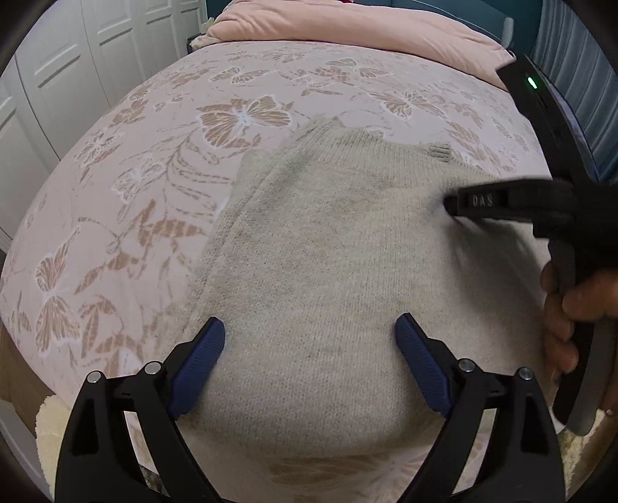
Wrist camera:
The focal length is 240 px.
Question: Please compute the straight-line distance between the butterfly-print bed at (155, 155) and the beige sweater at (328, 271). Measure in inches. Answer in JSON.
Answer: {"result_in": 9.7}

Question: If you stretched a string from pixel (193, 169) straight to pixel (109, 230), how long would it be, in inches? Answer in JSON.
Answer: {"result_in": 4.1}

Question: Along the viewing direction, how far away is the beige sweater at (328, 271), in inches? Answer in JSON.
Answer: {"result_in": 5.2}

Question: What is the depth value of the butterfly-print bed at (155, 155), in inches? Answer in JSON.
Answer: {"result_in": 8.7}

Question: In three-dimensional space, how far apart are pixel (346, 228) and pixel (476, 289), in inches? Answer in JSON.
Answer: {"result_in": 3.9}

Question: How much distance separates the camera from pixel (339, 449), in inches? Answer in JSON.
Answer: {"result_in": 3.2}

